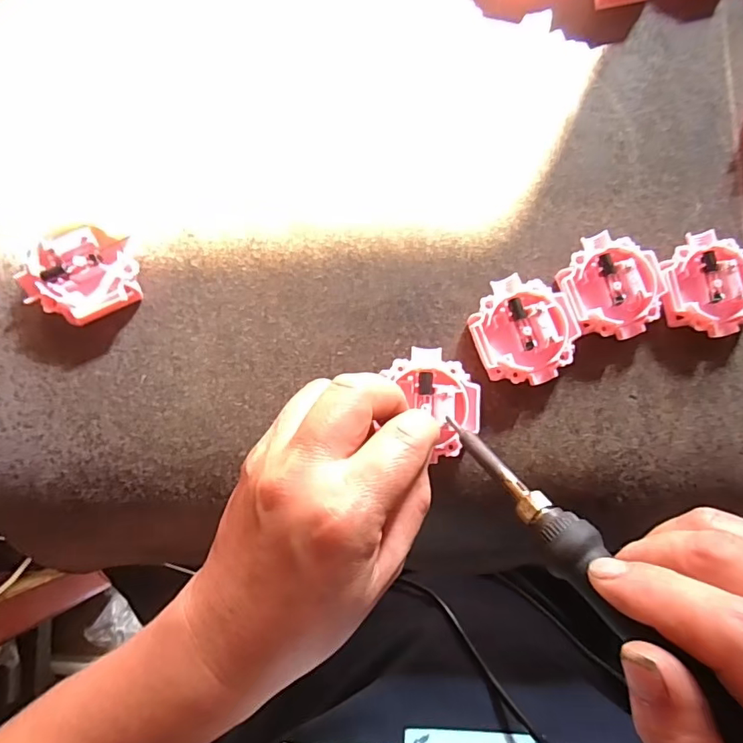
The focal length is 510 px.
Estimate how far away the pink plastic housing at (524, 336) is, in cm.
26.2
